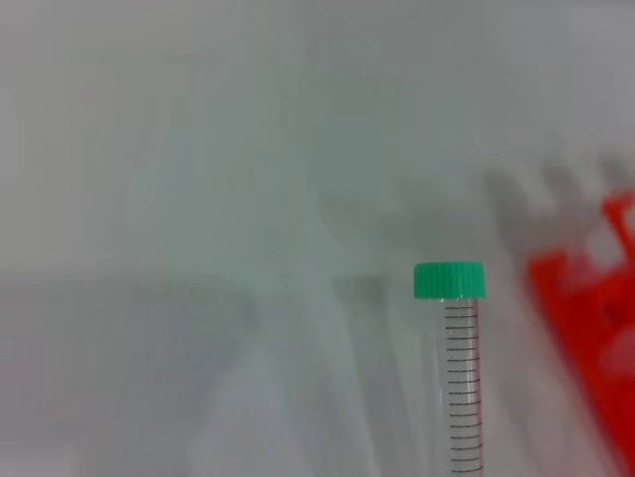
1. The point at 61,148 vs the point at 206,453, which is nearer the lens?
the point at 206,453
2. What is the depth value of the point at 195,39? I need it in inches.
10.2 in
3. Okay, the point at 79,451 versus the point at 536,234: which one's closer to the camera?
the point at 79,451
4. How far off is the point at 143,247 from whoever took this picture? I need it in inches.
8.2 in
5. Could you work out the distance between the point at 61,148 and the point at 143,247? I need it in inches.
1.9 in
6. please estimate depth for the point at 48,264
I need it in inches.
7.8 in
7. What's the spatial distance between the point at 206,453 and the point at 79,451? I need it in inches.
1.4 in
